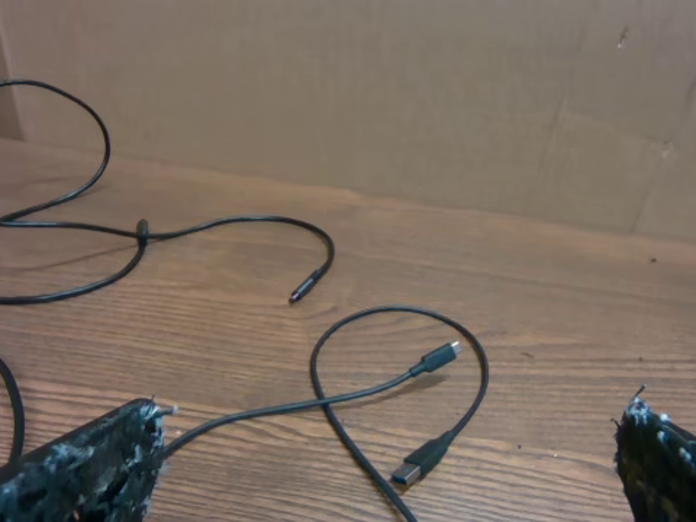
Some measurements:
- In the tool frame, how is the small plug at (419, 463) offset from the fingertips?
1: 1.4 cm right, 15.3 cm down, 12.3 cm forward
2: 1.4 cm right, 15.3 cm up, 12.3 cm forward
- 1
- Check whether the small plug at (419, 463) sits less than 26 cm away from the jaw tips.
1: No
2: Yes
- 2
